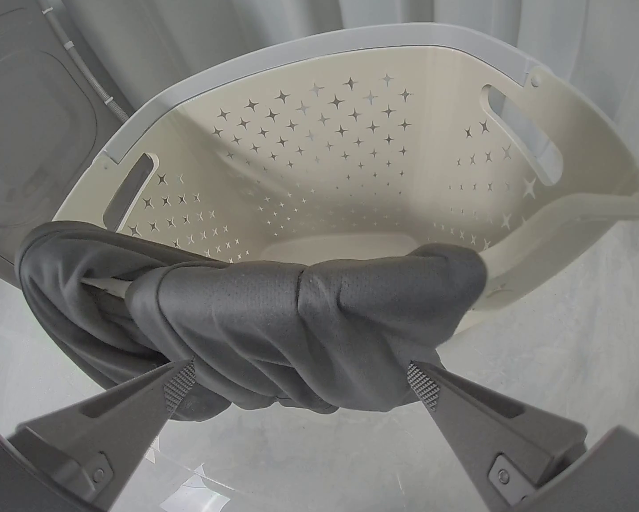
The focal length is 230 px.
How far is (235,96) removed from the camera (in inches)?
8.87

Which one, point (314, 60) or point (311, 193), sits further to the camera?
point (311, 193)

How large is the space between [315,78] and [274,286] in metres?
0.243

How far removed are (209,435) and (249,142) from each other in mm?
488

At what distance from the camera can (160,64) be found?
36.9cm

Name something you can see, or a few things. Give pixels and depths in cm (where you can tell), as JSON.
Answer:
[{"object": "light marbled floor", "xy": [605, 333]}, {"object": "dark grey garment", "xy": [269, 314], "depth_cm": 8.3}, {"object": "cream laundry basket", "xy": [338, 146], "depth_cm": 28.9}]

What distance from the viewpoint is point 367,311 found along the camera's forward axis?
84mm

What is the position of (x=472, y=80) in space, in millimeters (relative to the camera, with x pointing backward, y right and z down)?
(-162, 149, -161)

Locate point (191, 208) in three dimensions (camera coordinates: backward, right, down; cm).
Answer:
(-28.3, -17.5, -6.5)

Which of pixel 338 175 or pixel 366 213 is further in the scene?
pixel 366 213

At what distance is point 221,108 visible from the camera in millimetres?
236

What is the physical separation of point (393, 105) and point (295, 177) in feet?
0.564

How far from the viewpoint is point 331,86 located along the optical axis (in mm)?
221

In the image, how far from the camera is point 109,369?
4.11 inches

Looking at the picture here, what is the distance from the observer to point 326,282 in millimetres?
85

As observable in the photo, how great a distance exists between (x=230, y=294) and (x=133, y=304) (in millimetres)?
61

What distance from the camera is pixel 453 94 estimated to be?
192mm

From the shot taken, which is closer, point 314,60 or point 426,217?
point 314,60
